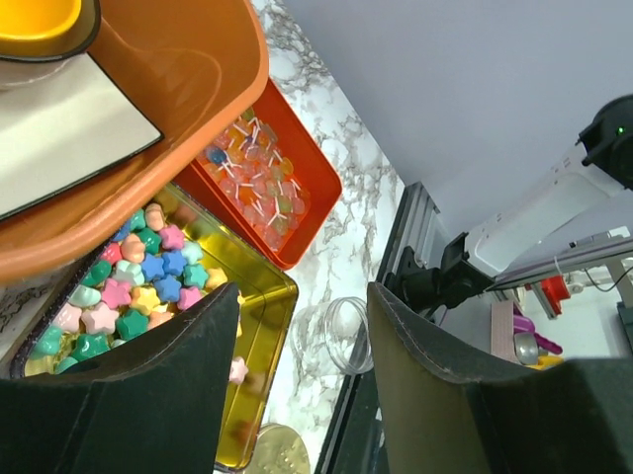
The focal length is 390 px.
Range to the point at (339, 203)?
1: 41.8 cm 2: 59.4 cm
2
Less than 60 cm from the camera: is that where the point at (260, 160) is?
1: No 2: Yes
2
Judging by depth only, is the point at (355, 331) nearer to the viewer than the point at (292, 342)?
1: Yes 2: No
2
Judging by depth only, is the point at (462, 347) nearer to the viewer than the point at (304, 193)?
1: Yes 2: No
1
